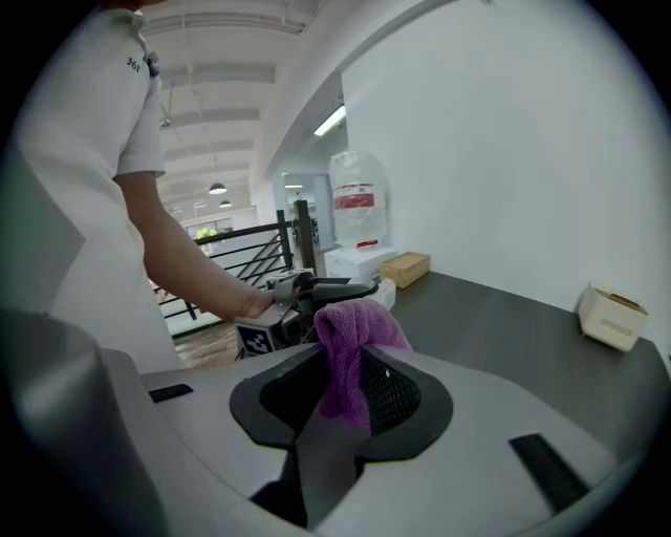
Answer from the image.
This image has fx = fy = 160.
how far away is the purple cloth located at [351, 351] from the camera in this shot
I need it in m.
0.098 meters.
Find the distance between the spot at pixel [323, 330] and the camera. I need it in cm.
10.3 centimeters or so.
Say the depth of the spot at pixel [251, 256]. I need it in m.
Somewhere near 2.198 meters.
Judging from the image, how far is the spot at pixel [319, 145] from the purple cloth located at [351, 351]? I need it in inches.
approx 170.6 inches
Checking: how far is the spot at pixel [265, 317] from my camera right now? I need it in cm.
I'd estimate 16.6 centimeters.
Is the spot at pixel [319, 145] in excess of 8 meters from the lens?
no
